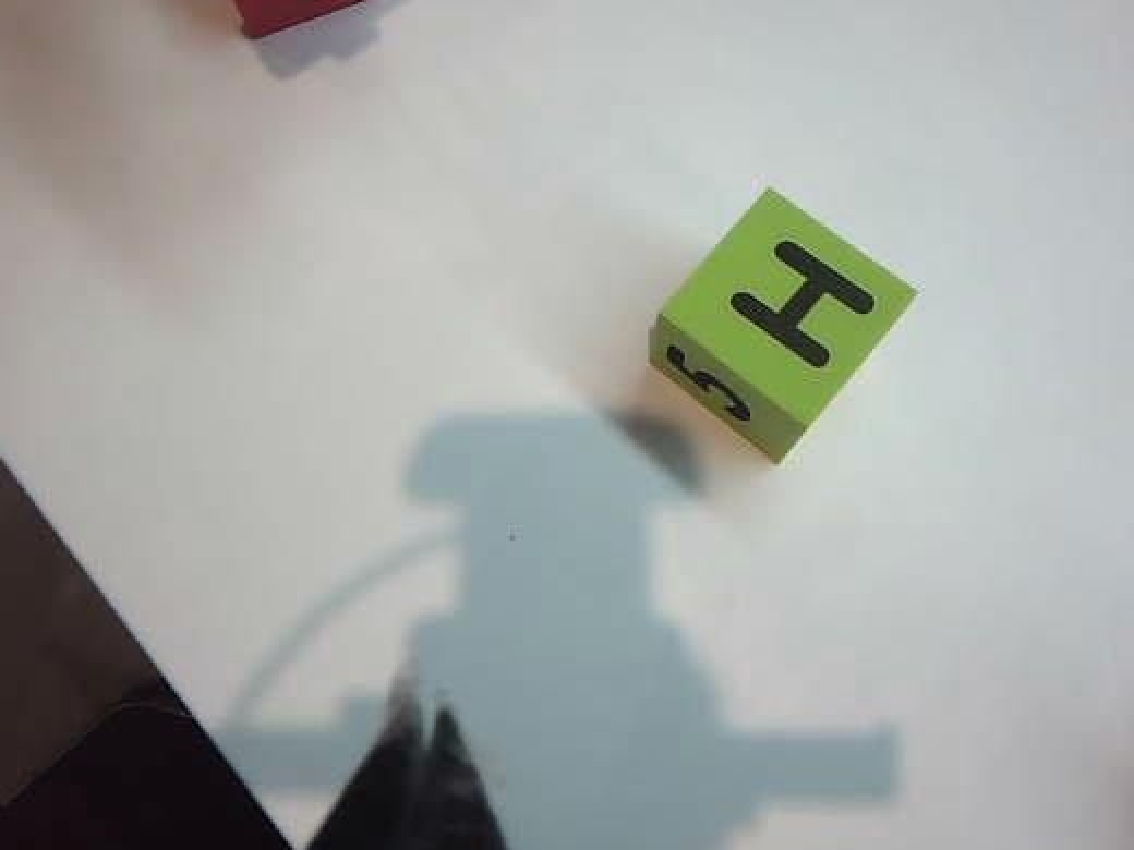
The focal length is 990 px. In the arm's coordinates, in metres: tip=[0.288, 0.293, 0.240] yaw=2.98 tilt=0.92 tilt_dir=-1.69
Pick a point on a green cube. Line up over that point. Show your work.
Green cube: pixel (786, 323)
Going straight down, the gripper lands at: (533, 728)
Offset right in the image: about 0.071 m
Offset up in the image: about 0.106 m
Image right, in the arm's axes = (cos(yaw), sin(yaw)) = (cos(2.98), sin(2.98)) = (-0.987, 0.161)
Image up, in the arm's axes = (-sin(yaw), cos(yaw)) = (-0.161, -0.987)
Move = offset right * image right + offset up * image up = 0.071 * (-0.987, 0.161) + 0.106 * (-0.161, -0.987) = (-0.087, -0.093) m
New position = tip + move = (0.288, 0.293) + (-0.087, -0.093) = (0.201, 0.200) m
Distance to move = sqrt((-0.087)^2 + (-0.093)^2) = 0.127 m
Lined up before moving (within 0.02 m)? 0.127 >= 0.02, so no
